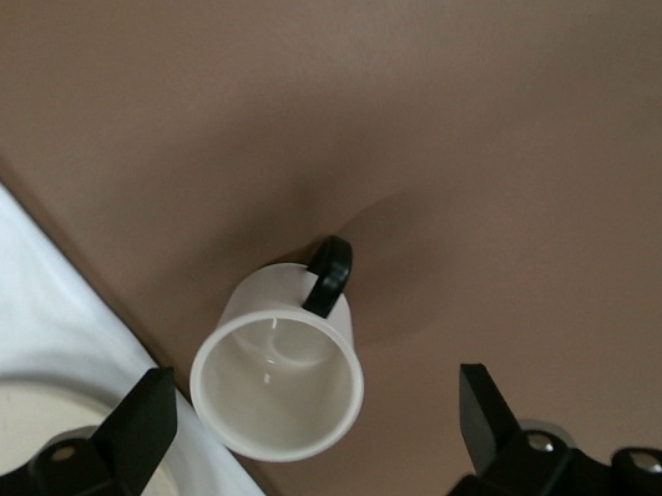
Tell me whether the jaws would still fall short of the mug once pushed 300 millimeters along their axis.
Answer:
No
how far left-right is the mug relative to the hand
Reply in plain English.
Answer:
My estimate is 42 millimeters to the left.
